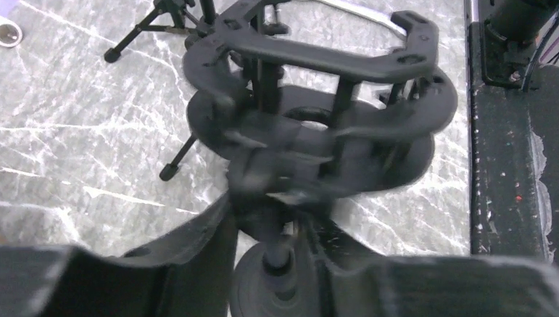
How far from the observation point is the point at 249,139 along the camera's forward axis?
10.9 cm

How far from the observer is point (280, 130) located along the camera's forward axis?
0.110m

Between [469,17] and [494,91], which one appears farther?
[469,17]

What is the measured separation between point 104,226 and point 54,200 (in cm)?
7.3

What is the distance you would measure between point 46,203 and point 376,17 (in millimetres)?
504

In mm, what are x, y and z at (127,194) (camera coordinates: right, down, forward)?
(-174, 41, 358)

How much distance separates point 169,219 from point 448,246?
11.80 inches

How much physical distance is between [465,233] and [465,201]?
0.123ft

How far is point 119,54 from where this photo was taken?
0.441m

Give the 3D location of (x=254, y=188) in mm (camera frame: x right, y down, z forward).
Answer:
(-9, 10, 106)

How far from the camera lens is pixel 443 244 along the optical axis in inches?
12.83

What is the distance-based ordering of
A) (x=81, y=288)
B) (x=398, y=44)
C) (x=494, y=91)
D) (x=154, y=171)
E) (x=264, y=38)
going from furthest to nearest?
(x=398, y=44), (x=494, y=91), (x=154, y=171), (x=264, y=38), (x=81, y=288)

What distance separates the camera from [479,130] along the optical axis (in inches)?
15.11

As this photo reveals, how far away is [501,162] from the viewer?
14.30 inches

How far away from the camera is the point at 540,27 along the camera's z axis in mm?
406

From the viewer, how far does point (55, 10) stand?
500 millimetres

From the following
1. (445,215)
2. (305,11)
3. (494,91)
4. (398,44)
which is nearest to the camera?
(445,215)

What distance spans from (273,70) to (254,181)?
0.128 feet

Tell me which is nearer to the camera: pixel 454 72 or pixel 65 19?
pixel 454 72

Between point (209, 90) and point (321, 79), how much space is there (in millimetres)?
338

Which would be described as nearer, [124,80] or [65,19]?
[124,80]

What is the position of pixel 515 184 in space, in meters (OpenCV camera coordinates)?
(0.268, 0.030, 0.351)

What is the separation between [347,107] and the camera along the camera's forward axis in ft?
0.335
